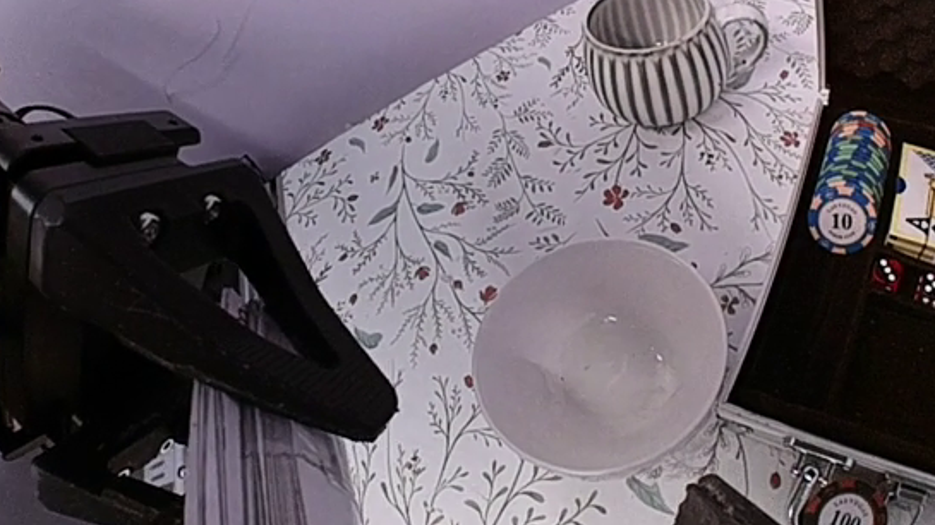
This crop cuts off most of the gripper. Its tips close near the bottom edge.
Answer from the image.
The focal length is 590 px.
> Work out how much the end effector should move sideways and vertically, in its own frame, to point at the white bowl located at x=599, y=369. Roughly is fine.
8 cm to the right and 11 cm down
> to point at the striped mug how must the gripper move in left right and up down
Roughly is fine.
13 cm to the right and 4 cm up
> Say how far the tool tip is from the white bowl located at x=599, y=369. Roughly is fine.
Around 22 cm
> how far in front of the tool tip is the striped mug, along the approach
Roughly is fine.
Around 28 cm
